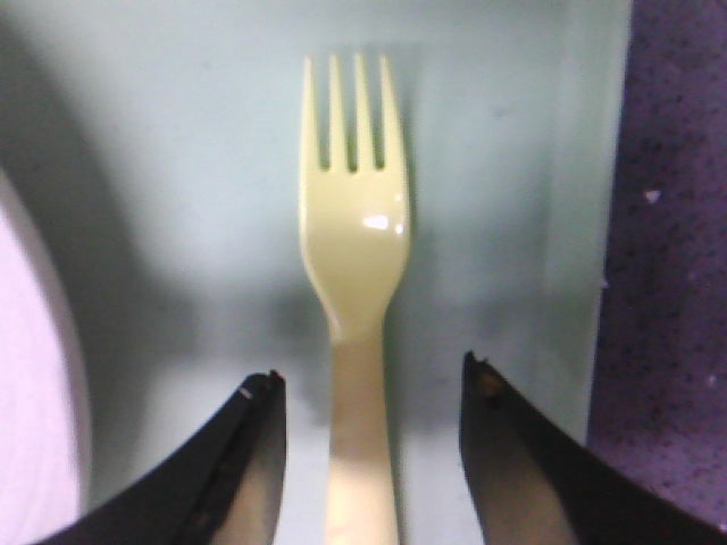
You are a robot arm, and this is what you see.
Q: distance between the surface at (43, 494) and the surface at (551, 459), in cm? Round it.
12
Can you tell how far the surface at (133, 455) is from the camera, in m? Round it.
0.15
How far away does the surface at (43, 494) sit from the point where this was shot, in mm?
135
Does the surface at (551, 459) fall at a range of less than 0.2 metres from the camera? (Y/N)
Y
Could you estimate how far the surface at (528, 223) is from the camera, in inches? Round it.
5
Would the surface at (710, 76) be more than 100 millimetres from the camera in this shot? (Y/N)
Y
